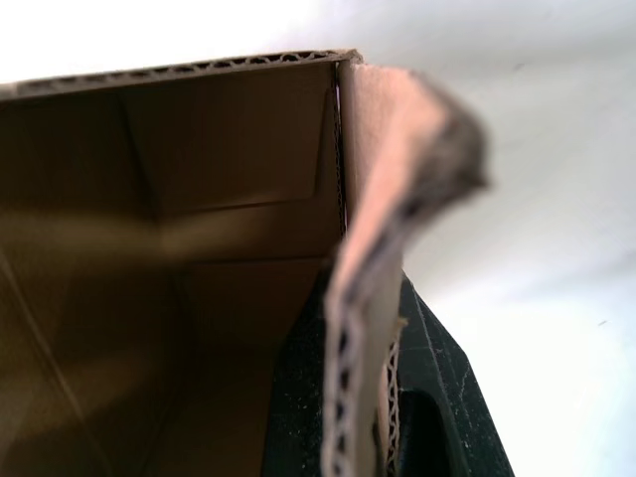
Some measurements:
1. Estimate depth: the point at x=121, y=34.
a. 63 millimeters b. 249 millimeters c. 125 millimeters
c. 125 millimeters
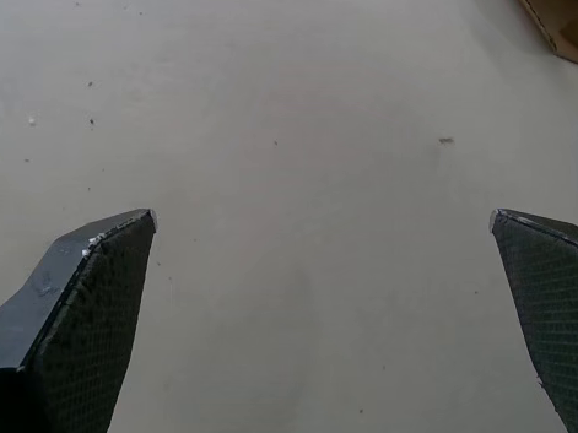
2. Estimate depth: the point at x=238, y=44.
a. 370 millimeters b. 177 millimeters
b. 177 millimeters
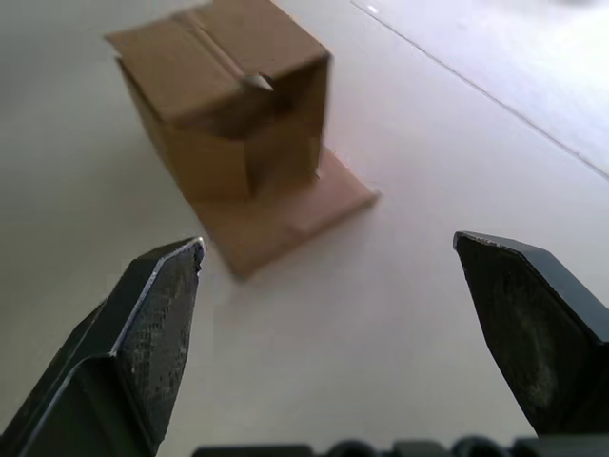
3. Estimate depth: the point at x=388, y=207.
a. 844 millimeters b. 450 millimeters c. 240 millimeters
c. 240 millimeters
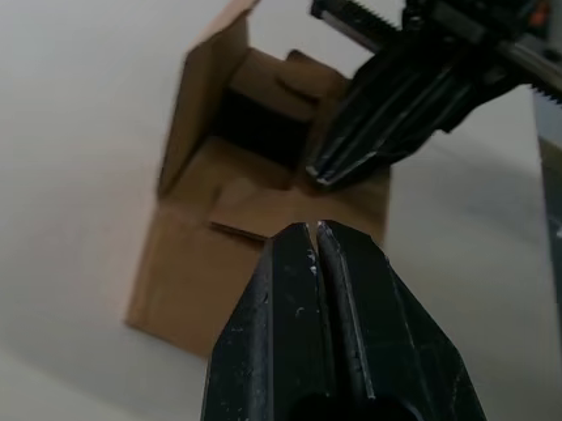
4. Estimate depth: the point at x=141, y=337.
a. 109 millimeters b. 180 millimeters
b. 180 millimeters
